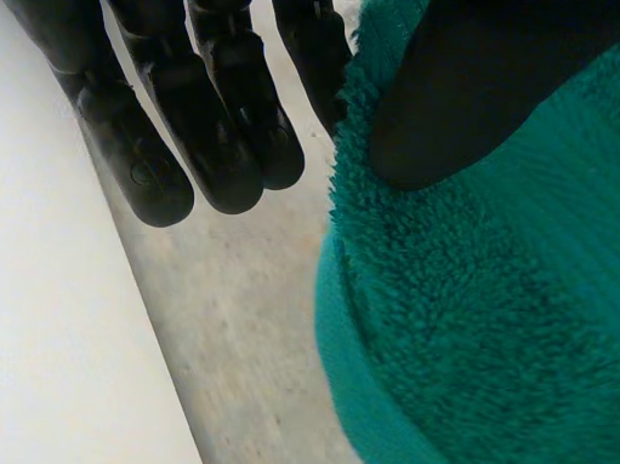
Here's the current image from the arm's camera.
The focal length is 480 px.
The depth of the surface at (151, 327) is 67.8 centimetres.
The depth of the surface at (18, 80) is 75.7 centimetres.
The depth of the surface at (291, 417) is 57.8 centimetres.
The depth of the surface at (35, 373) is 49.0 centimetres.
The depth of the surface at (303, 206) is 65.4 centimetres.
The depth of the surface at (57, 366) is 51.6 centimetres.
